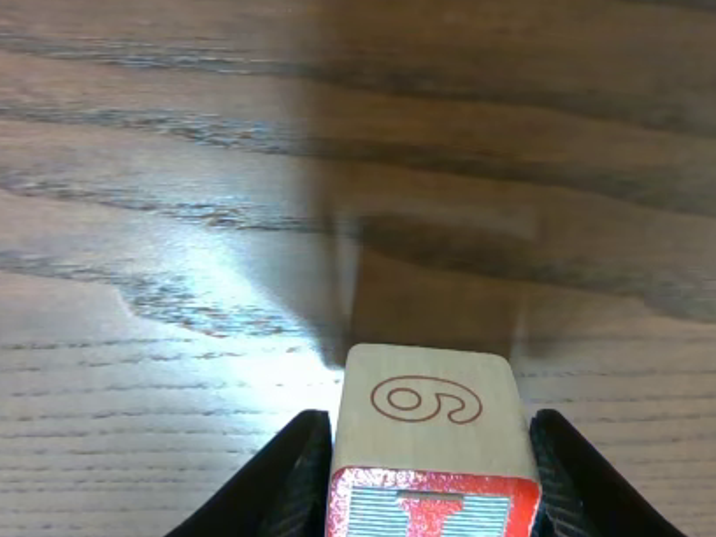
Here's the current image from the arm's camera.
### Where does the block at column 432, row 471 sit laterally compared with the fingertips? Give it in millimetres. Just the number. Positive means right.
+2

